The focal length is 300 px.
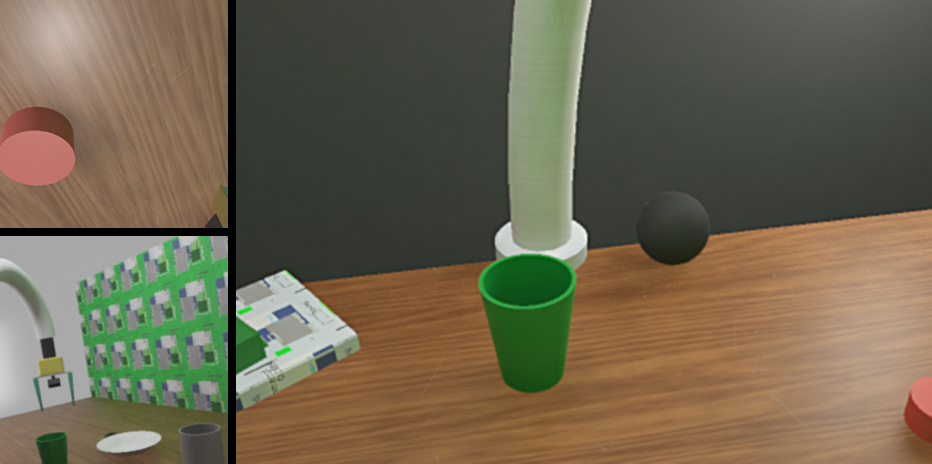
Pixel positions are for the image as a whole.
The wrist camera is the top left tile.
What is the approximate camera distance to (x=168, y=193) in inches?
9.72

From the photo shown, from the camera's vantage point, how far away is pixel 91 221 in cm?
25.8

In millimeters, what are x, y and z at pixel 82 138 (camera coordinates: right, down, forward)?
(-22, 16, 198)

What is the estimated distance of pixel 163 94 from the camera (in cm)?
18.6

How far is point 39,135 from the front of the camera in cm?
16.3

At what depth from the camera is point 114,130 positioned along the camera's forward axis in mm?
198

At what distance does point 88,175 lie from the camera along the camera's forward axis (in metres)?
0.223

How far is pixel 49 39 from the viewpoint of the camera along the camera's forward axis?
0.500ft

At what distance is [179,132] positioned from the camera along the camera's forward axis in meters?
0.207

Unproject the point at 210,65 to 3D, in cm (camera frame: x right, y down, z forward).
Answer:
(5.4, -2.8, 17.8)
